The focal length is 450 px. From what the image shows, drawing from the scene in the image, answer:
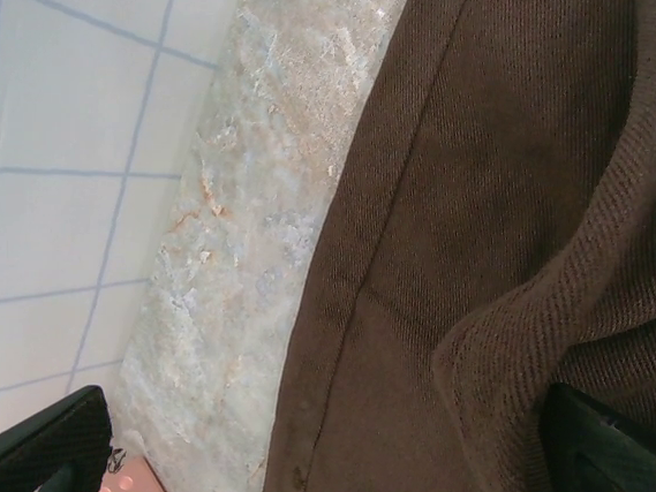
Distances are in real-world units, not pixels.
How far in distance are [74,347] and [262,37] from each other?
22.8 centimetres

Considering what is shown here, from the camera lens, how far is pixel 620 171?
10.4 cm

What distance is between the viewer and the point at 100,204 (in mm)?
250

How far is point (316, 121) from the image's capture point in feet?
0.72

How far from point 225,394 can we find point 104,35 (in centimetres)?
20.1

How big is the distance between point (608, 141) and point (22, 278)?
276 mm

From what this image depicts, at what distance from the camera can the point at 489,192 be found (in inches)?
6.74

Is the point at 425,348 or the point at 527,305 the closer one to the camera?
the point at 527,305

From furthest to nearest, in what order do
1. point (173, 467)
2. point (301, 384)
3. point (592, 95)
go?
point (173, 467) → point (301, 384) → point (592, 95)

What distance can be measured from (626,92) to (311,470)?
21.0cm

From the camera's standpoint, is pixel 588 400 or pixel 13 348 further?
pixel 13 348

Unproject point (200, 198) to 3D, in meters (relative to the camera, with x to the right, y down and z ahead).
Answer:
(-0.076, -0.028, 0.268)

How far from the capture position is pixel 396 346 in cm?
19.6

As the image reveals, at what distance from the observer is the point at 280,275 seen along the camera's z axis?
23.7cm

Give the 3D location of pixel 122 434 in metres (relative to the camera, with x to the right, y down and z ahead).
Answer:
(-0.157, 0.144, 0.336)

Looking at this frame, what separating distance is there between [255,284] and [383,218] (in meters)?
0.09

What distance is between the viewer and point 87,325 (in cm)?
28.9

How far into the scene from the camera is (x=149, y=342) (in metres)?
0.31

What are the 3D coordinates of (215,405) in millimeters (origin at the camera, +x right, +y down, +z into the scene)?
(-70, 98, 274)

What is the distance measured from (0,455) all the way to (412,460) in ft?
0.55

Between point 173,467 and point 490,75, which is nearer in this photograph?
point 490,75

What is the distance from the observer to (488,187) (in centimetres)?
17.1

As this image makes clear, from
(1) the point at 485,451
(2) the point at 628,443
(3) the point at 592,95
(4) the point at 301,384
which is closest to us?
(2) the point at 628,443
